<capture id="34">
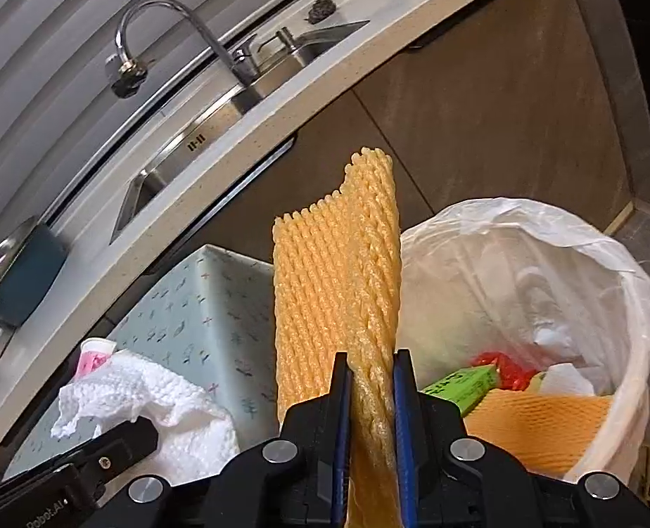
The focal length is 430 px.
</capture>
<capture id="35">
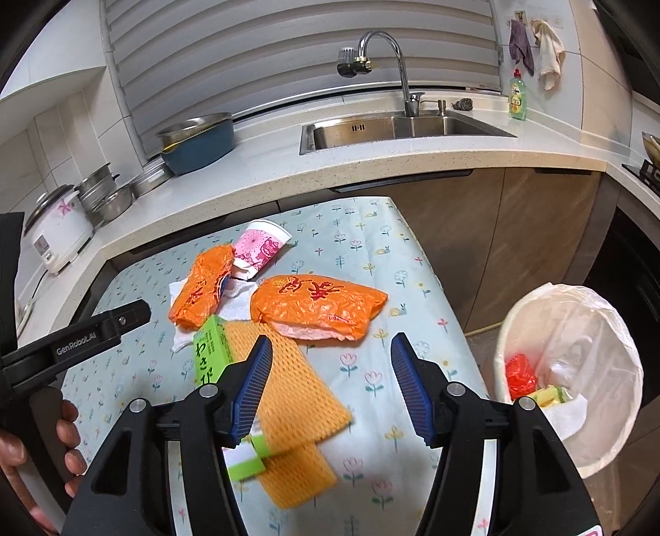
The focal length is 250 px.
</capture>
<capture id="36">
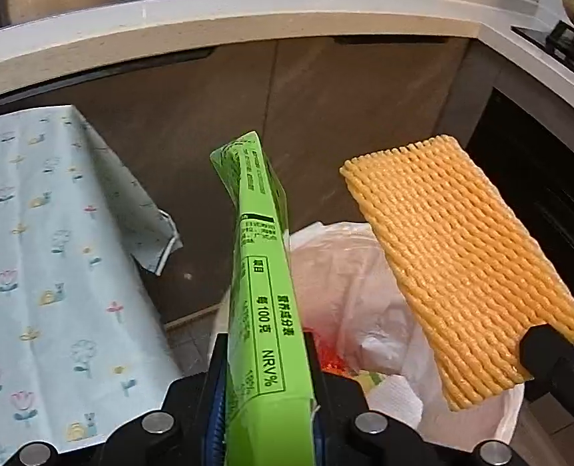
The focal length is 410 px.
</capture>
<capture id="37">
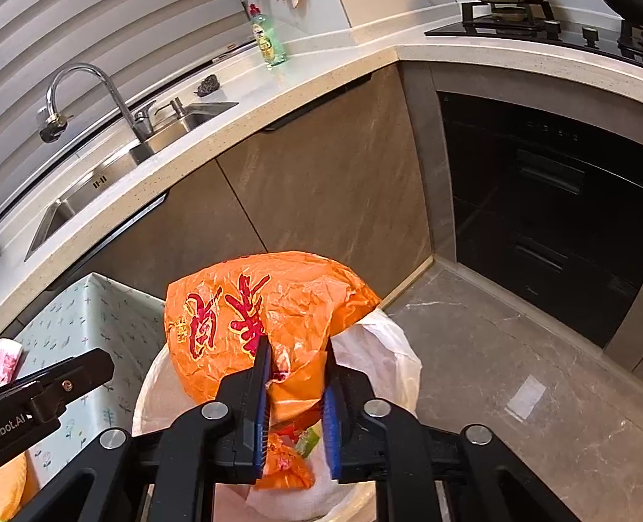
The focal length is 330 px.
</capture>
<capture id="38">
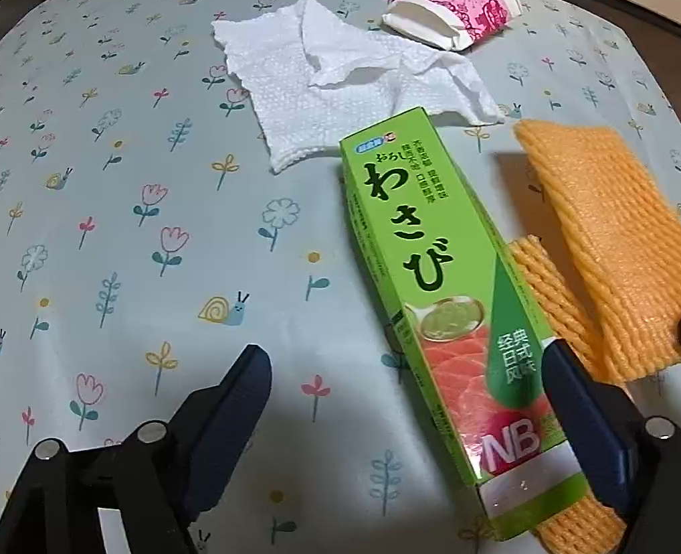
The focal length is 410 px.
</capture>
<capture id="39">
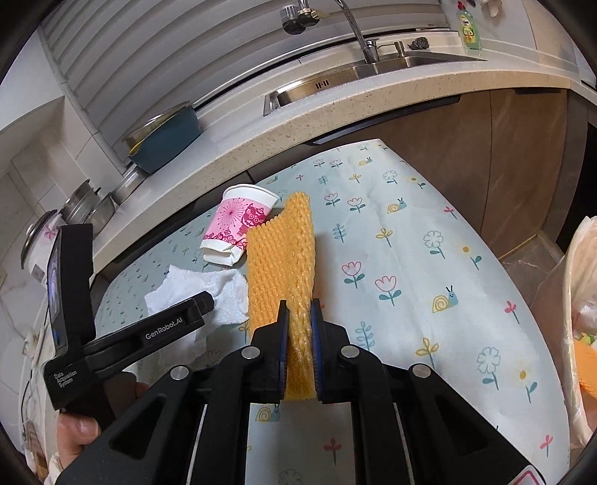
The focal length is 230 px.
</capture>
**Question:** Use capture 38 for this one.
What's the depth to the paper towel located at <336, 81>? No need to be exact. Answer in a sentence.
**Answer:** The paper towel located at <336, 81> lies at roughly 21 centimetres from the camera.

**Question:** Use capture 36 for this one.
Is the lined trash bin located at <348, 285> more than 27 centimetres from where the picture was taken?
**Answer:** yep

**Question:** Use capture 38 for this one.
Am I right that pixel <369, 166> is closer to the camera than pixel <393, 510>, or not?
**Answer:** nope

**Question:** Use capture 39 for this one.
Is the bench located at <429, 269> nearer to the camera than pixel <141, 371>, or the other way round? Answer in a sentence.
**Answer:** Checking pixel <141, 371> against the bench located at <429, 269>, the one with less depth is the bench located at <429, 269>.

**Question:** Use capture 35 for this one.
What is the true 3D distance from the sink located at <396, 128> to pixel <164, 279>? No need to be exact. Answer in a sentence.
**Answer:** Measured point to point, the sink located at <396, 128> and pixel <164, 279> are 86 centimetres apart.

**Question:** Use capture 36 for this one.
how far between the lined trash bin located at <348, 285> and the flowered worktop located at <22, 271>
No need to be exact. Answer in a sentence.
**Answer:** The estimated distance from the flowered worktop located at <22, 271> to the lined trash bin located at <348, 285> is 30 centimetres.

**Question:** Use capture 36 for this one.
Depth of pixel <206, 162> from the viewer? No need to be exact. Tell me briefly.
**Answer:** Pixel <206, 162> has a depth from the camera of 65 centimetres.

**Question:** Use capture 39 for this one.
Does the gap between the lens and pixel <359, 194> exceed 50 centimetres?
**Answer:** nope

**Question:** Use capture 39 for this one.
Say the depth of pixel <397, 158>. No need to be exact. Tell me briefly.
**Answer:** Pixel <397, 158> appears at a camera distance of 24 centimetres.

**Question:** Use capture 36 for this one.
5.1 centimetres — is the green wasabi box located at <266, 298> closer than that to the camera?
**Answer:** nope

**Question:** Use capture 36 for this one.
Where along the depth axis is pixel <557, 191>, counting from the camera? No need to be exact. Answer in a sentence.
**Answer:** The estimated depth of pixel <557, 191> from the camera is 74 centimetres.

